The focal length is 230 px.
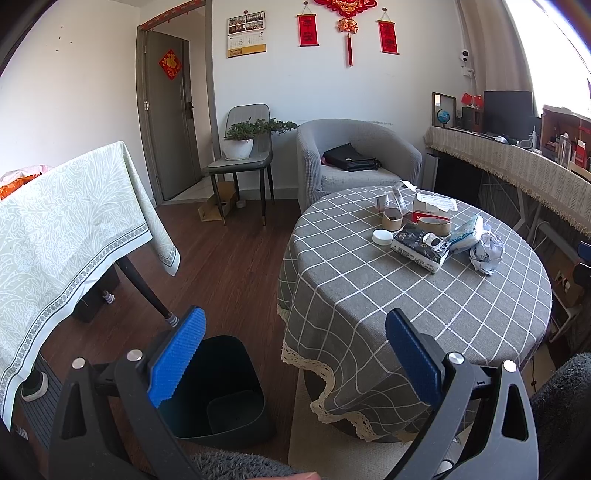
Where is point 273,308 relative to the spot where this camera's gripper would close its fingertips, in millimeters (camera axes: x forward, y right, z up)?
(770, -81, -225)

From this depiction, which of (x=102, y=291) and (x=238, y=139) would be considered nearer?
(x=102, y=291)

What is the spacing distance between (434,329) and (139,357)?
230 millimetres

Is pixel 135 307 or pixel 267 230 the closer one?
pixel 135 307

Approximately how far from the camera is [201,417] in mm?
470

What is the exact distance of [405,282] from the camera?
0.791 feet

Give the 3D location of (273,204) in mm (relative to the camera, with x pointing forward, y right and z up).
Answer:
(1846, -167, 332)

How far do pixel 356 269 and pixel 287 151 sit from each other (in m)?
1.61

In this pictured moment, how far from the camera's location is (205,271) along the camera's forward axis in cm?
113.3

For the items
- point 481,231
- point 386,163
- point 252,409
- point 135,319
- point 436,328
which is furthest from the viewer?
point 386,163

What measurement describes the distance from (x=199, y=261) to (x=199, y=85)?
2372 millimetres

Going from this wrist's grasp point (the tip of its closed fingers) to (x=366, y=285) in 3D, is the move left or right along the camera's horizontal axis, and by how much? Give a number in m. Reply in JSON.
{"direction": "right", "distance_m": 0.082}

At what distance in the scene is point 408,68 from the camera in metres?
1.21

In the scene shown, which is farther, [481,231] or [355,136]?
[355,136]

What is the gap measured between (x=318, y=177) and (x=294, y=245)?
89.9 cm

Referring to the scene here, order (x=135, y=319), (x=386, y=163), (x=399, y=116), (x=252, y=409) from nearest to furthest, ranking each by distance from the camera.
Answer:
1. (x=252, y=409)
2. (x=135, y=319)
3. (x=386, y=163)
4. (x=399, y=116)

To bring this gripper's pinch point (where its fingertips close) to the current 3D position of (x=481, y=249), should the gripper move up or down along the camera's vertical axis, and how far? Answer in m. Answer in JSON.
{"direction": "up", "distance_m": 0.029}

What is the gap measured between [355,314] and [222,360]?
1.415 ft

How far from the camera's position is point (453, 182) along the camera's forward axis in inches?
54.00

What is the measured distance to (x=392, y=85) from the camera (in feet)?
4.31

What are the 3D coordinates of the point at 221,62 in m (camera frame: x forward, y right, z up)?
(1.330, -0.592, 1.485)

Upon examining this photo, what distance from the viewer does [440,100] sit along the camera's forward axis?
1.27 m

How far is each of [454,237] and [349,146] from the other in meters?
1.41

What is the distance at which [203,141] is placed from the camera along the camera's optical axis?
8.434 ft

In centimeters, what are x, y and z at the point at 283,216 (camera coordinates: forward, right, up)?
(163.6, -7.2, 20.7)

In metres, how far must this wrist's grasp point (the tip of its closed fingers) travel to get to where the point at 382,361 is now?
0.12

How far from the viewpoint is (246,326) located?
32.30 inches
